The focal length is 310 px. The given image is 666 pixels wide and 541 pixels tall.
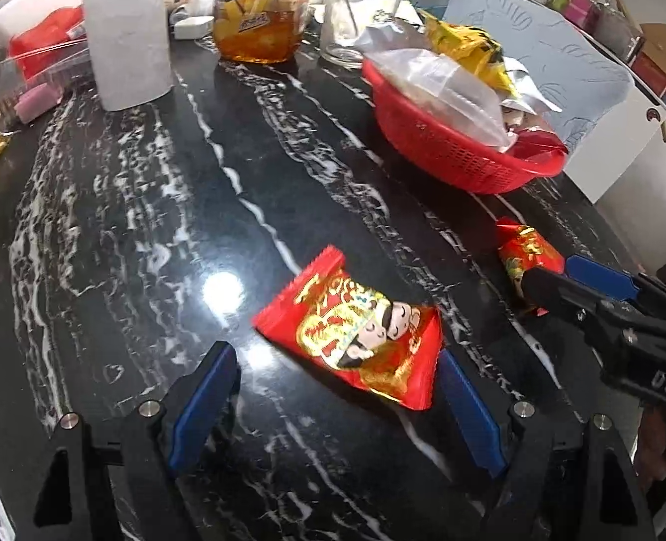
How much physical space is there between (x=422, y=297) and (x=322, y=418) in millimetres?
82

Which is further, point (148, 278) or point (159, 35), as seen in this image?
point (159, 35)

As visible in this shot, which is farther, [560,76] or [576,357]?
[560,76]

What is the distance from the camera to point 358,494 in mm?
105

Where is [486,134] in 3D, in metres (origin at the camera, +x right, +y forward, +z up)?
(0.083, 0.139, 0.073)

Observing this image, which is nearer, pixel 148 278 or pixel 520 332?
pixel 148 278

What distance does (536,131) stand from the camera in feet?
0.562

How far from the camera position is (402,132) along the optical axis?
18.2 centimetres

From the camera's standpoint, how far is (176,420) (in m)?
0.069

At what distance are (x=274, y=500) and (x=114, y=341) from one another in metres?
0.102

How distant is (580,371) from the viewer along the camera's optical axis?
152 mm

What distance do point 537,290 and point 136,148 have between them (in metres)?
0.271

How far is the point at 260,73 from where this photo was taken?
25.6 centimetres

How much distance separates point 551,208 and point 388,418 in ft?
0.814

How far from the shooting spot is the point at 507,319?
162 mm

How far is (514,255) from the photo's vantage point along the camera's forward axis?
0.536ft

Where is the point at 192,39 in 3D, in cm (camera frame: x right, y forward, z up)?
(-19.5, 29.8, 31.8)
